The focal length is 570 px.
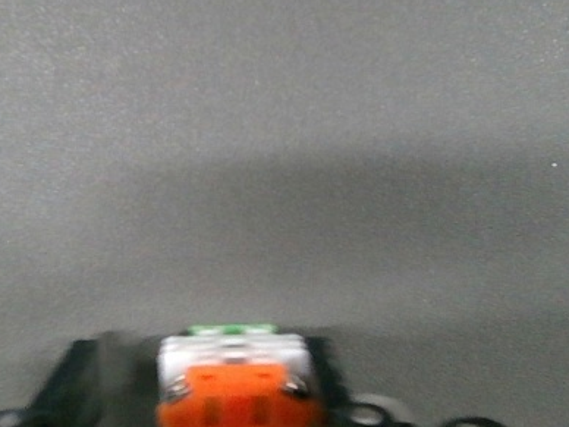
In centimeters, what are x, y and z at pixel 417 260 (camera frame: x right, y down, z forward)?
(3.8, 1.3, 16.9)

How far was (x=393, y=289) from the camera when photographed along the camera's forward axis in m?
0.170

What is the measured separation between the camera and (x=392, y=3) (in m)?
0.157

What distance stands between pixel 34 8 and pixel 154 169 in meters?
0.055

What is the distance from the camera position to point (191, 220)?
160mm

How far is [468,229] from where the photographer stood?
17.0 centimetres

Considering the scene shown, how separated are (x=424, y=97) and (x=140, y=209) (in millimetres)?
86

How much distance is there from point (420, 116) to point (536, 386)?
89 millimetres

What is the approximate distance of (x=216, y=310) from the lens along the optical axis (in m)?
0.164

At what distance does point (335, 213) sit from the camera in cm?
16.4

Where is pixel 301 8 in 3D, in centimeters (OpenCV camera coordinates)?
(0.5, -5.7, 15.4)

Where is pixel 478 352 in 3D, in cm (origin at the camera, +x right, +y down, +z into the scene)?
(5.7, 4.1, 17.6)

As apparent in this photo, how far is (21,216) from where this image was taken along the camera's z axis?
6.05 inches

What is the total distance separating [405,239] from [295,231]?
3.2cm

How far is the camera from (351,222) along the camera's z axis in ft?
0.541

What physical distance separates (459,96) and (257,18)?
6.1cm

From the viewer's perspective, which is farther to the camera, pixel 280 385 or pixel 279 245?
pixel 279 245

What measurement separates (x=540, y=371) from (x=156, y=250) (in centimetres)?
12.0

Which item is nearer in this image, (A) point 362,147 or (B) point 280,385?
(B) point 280,385

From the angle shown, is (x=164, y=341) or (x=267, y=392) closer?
(x=267, y=392)

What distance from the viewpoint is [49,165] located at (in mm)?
152
